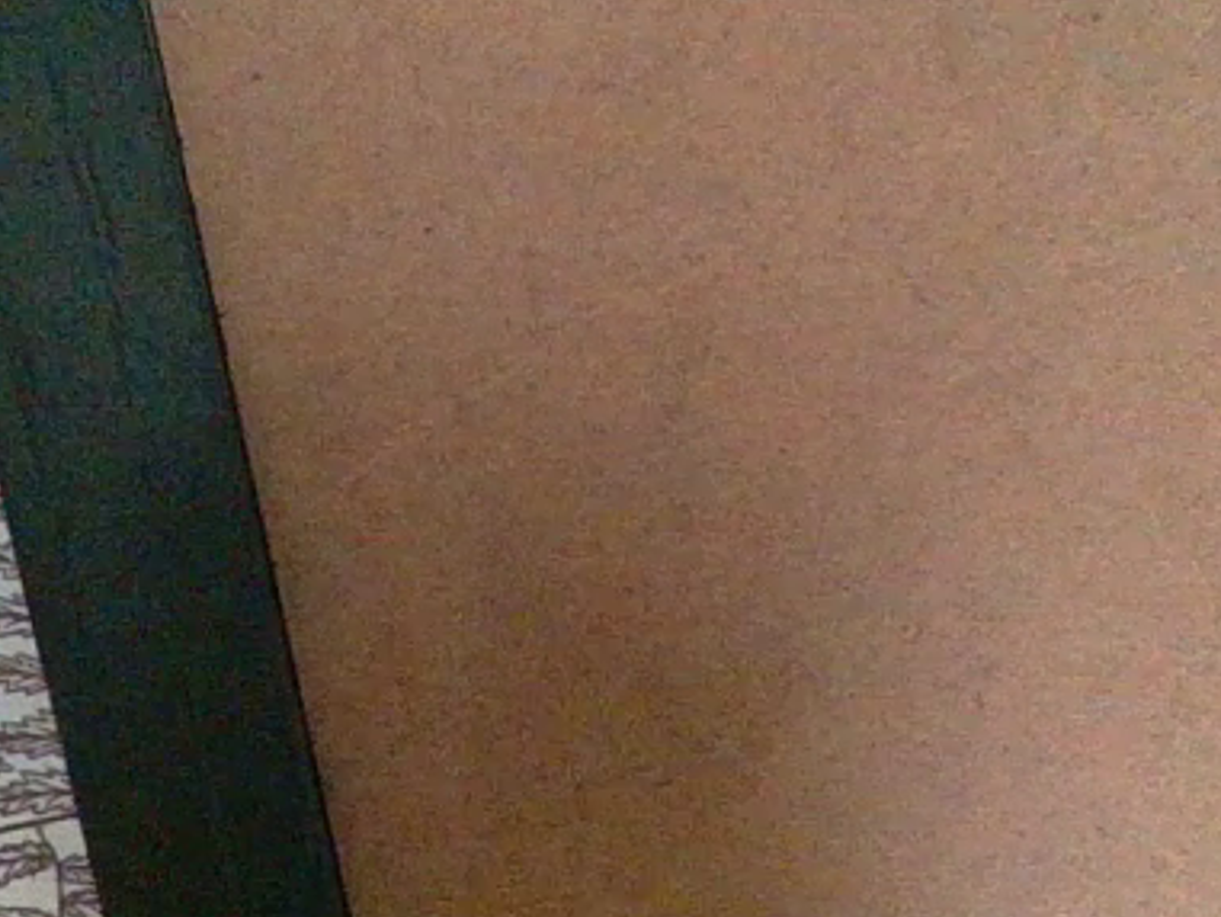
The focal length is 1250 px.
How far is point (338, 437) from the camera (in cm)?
9.1
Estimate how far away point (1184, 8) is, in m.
0.090
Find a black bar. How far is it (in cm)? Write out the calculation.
Location: (132, 546)
Endpoints: (35, 639), (272, 583)
Size in pixels = sqrt((272 - 35)^2 + (639 - 583)^2) = 244 px
Real size: about 1.6 cm
Distance from the camera = focal length * real size / size in pixels = 1250 * 1.6 / 244 = 8.2 cm
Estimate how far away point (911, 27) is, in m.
0.089
